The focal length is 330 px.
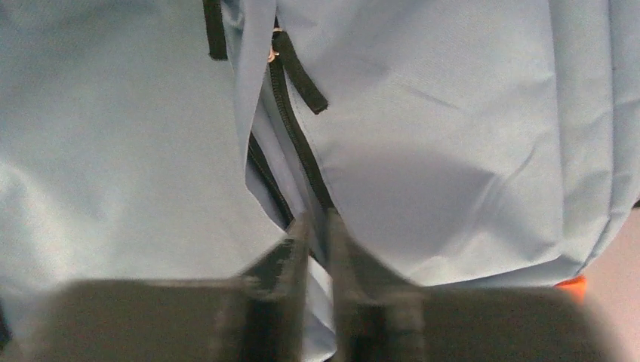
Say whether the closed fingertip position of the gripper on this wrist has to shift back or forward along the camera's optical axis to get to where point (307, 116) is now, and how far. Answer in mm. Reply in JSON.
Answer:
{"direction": "forward", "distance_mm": 42}

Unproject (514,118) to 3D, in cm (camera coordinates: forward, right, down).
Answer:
(20.5, 12.1, -4.0)

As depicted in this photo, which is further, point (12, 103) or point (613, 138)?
point (613, 138)

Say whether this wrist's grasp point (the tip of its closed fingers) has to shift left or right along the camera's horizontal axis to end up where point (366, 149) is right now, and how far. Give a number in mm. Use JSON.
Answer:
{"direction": "right", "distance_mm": 29}

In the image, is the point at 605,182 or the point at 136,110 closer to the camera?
the point at 136,110

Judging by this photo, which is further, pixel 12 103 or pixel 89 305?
pixel 12 103

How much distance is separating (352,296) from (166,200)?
181 mm

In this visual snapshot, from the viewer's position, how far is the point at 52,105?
0.17 meters

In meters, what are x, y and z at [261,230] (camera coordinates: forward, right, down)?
(0.221, -0.042, 0.033)

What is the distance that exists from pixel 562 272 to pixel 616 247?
0.381 feet

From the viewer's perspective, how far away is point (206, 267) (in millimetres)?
223

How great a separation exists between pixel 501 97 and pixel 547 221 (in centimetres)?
9.8

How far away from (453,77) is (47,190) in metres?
0.24

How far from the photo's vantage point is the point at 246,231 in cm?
22.0

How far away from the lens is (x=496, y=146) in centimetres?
21.0

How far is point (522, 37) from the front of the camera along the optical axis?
18.4 cm

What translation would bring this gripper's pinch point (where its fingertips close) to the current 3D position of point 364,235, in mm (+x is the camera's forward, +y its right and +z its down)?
(64, 29, 19)

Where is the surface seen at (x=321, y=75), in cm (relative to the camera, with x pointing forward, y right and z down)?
(18.2, -0.1, -5.9)

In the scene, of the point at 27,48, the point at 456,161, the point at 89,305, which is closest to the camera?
the point at 89,305

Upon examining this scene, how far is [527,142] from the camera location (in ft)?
0.69

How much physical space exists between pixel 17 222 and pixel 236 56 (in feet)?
0.51

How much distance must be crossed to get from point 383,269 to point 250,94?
0.13m

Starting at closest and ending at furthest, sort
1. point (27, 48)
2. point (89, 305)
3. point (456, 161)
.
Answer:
point (89, 305)
point (27, 48)
point (456, 161)

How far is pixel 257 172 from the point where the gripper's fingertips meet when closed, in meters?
0.06

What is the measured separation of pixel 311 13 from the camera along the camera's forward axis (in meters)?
0.17

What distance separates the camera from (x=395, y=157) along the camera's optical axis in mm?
206

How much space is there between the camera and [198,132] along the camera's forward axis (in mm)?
198
